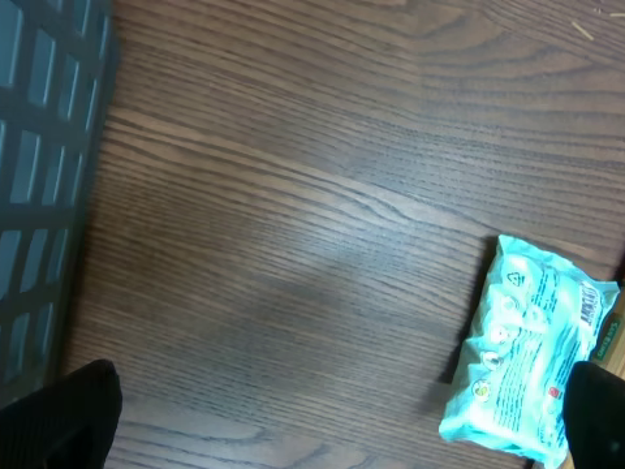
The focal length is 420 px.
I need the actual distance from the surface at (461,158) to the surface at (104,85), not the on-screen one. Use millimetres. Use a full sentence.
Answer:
A straight line from the surface at (461,158) to the surface at (104,85) would be 214 mm long.
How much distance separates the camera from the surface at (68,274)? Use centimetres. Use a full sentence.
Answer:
Along the camera's viewing axis, the surface at (68,274) is 23.7 cm out.
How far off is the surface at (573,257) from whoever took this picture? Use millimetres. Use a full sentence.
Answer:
The camera is separated from the surface at (573,257) by 269 mm.
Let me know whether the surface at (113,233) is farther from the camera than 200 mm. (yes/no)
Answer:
Yes
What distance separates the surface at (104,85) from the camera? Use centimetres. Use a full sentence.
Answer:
The estimated depth of the surface at (104,85) from the camera is 24.0 cm.
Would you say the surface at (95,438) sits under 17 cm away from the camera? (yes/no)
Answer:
Yes
